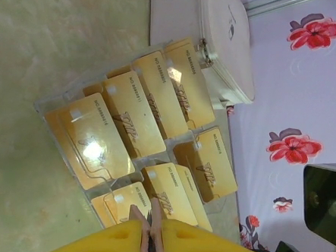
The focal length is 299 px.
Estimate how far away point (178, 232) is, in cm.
8.2
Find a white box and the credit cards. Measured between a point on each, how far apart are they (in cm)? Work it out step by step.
White box: at (198, 10), depth: about 41.3 cm
Credit cards: at (133, 114), depth: about 28.2 cm
Difference in the image plane: about 17.0 cm
Depth difference = 41.3 - 28.2 = 13.1 cm
Total distance = sqrt(difference in the image plane^2 + depth difference^2) = sqrt(17.0^2 + 13.1^2) = 21.5 cm
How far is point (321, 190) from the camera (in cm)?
16.9
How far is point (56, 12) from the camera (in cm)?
29.7
